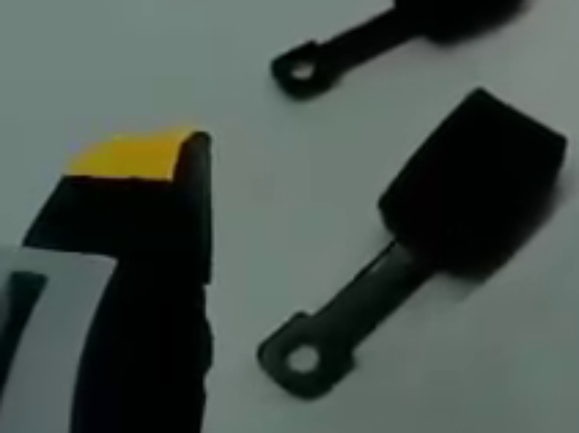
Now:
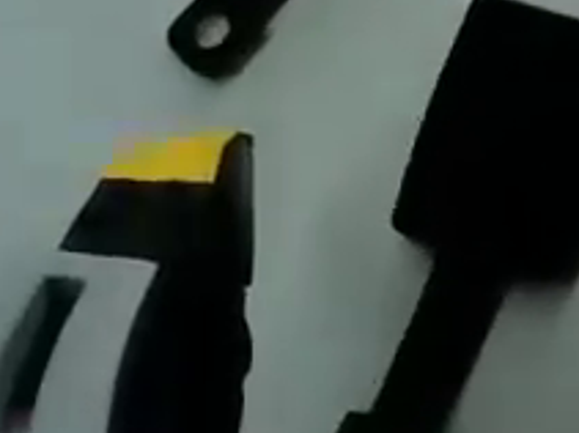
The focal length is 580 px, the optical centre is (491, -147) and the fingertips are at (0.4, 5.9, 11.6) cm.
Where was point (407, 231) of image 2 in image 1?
[383, 213]
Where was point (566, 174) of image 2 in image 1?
[490, 206]
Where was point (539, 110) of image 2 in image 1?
[486, 163]
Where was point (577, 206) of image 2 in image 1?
[490, 229]
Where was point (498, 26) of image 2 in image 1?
[479, 112]
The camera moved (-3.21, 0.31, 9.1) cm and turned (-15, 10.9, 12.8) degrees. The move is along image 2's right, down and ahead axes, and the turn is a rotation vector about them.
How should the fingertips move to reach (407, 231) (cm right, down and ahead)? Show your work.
In image 1: (383, 213)
Lens distortion: too large to triangulate
Depth by eye ≈ 12.3 cm
Right of the camera ≈ -2.1 cm
Down from the camera ≈ 9.5 cm
From the fingertips = (right, down, depth) - fingertips = (-2.1, 9.5, 12.3) - (0.4, 5.9, 11.6) = (-2.5, 3.6, 0.7) cm
Between the fingers? no
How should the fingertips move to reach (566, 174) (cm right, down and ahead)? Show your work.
In image 1: (490, 206)
Lens distortion: too large to triangulate
Depth by eye ≈ 12.7 cm
Right of the camera ≈ 1.8 cm
Down from the camera ≈ 7.9 cm
From the fingertips = (right, down, depth) - fingertips = (1.8, 7.9, 12.7) - (0.4, 5.9, 11.6) = (1.4, 2.0, 1.1) cm
Between the fingers? no
